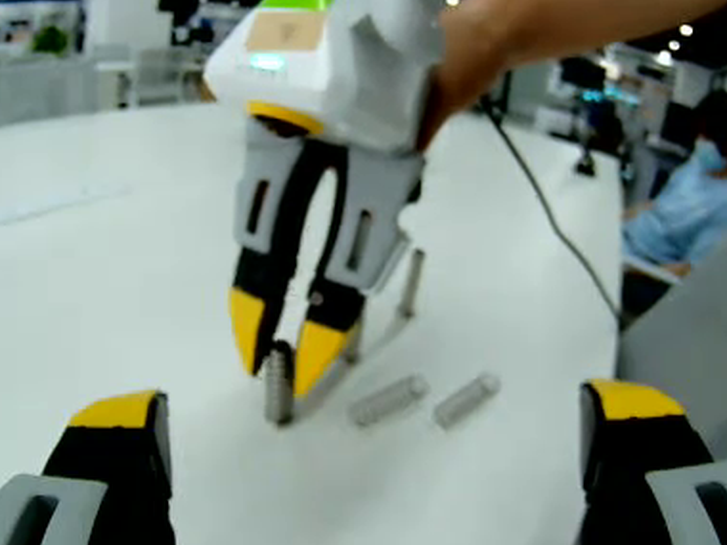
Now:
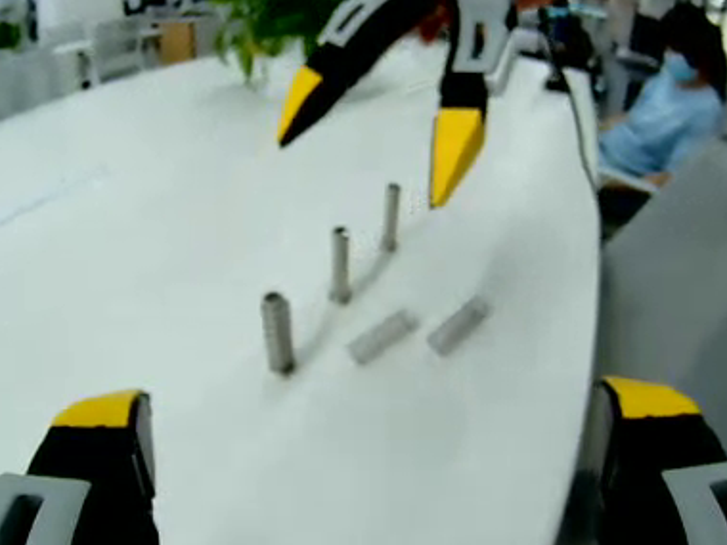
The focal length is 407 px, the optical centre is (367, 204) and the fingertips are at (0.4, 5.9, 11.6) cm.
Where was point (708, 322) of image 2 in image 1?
[721, 411]
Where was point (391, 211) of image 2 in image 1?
[413, 277]
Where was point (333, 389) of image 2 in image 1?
[332, 449]
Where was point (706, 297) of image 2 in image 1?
[721, 386]
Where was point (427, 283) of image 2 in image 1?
[439, 354]
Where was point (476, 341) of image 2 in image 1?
[483, 416]
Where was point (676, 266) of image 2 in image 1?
[693, 355]
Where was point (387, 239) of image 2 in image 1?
[404, 306]
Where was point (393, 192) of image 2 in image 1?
[417, 258]
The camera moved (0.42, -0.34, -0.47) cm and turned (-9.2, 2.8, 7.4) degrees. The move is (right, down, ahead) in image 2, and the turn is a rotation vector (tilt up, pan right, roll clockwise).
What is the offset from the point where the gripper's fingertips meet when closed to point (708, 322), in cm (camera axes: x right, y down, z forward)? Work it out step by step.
Same point in image 1: (721, 411)
Lens distortion: too large to triangulate
Depth ≈ 18.6 cm
Right of the camera ≈ 22.1 cm
Down from the camera ≈ 7.7 cm
From the fingertips = (right, down, depth) - fingertips = (22.1, 7.7, 18.6) - (0.4, 5.9, 11.6) = (21.7, 1.8, 7.0) cm
Would closing now pinch that exact spot? no
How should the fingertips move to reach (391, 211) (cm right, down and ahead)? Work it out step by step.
Same point in image 1: (413, 277)
Lens distortion: small
With the camera's turn undone = (413, 277) rotated by (9.2, -2.8, -7.4) degrees = (397, 206)
Shift in x = 397 - 391 = 6 px, too small to triangulate
Depth ≈ 32.9 cm
Right of the camera = (x - centre x) * depth / focal length = (391 - 367) * 32.9 / 407 = 1.9 cm
Down from the camera = (y - centre y) * depth / focal length = (211 - 204) * 32.9 / 407 = 0.6 cm
From the fingertips = (right, down, depth) - fingertips = (1.9, 0.6, 32.9) - (0.4, 5.9, 11.6) = (1.5, -5.3, 21.3) cm
Would closing now pinch that exact spot? no
